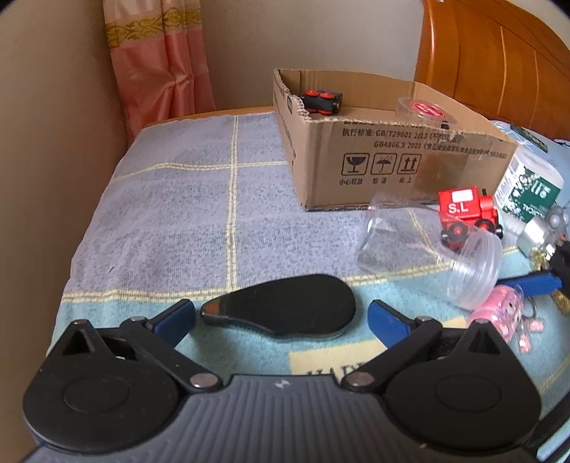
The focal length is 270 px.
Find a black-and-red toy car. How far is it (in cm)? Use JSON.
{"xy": [322, 102], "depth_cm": 32.6}
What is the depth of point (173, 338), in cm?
10.8
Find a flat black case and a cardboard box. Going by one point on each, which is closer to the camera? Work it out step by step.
Flat black case: at (281, 313), depth: about 14.0 cm
Cardboard box: at (392, 167), depth: about 19.0 cm
Compare the depths: 14.0 < 19.0
Answer: flat black case
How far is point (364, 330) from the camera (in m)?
0.144
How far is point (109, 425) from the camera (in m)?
0.036
